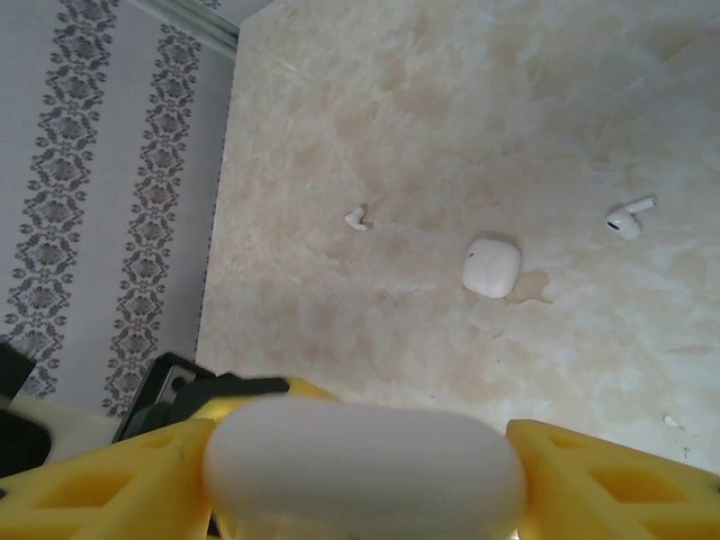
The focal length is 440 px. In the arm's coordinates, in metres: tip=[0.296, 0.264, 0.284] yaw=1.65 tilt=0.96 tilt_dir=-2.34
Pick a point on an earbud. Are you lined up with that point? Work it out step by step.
Earbud: pixel (621, 219)
Where the gripper would land if it went straight down: (363, 441)
Gap right in the picture ≈ -0.001 m
Gap up in the picture ≈ 0.116 m
Picture right, in the arm's axes = (cos(yaw), sin(yaw)) = (cos(1.65), sin(1.65)) = (-0.079, 0.997)
Picture up, in the arm's axes = (-sin(yaw), cos(yaw)) = (-0.997, -0.079)
Move = gap right × picture right + gap up × picture up = -0.001 × (-0.079, 0.997) + 0.116 × (-0.997, -0.079) = (-0.116, -0.010) m
New position = tip + move = (0.296, 0.264) + (-0.116, -0.010) = (0.180, 0.254) m
Distance to move = √((-0.116)² + (-0.010)²) = 0.116 m
Lined up (within 0.02 m)? 0.116 ≥ 0.02, so no
